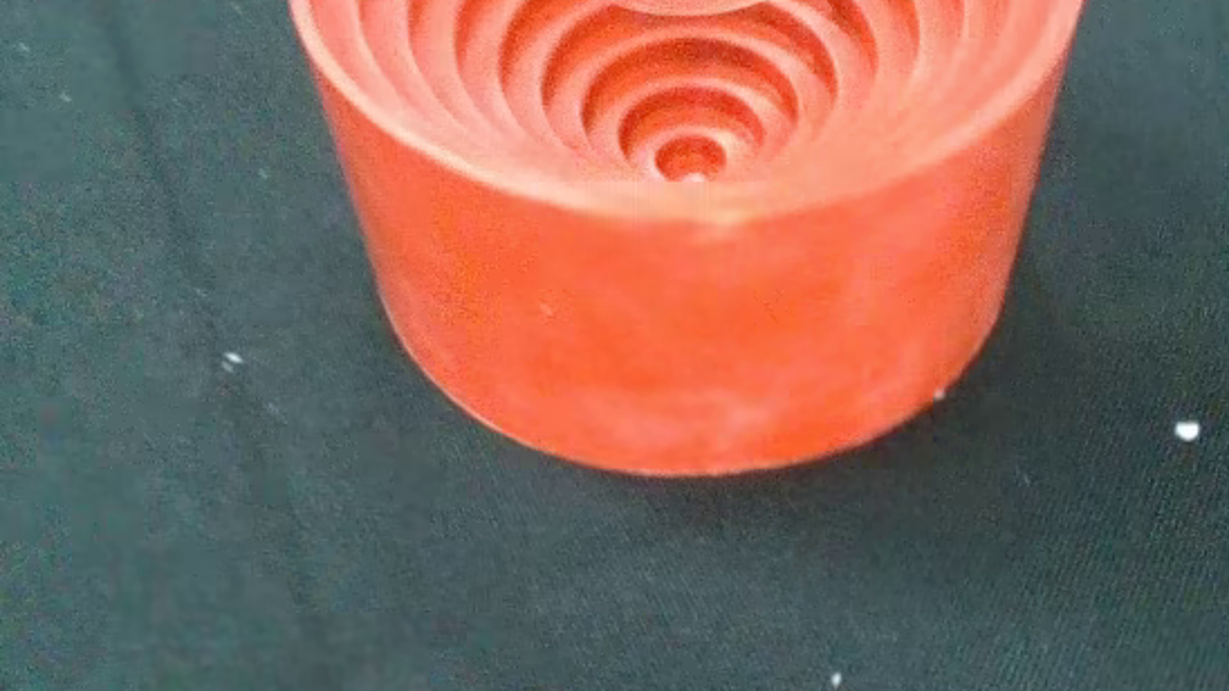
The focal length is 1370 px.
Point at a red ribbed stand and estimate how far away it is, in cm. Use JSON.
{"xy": [696, 198], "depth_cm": 13.7}
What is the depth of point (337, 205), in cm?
19.9
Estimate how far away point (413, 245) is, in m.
0.156
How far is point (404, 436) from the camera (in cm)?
17.4
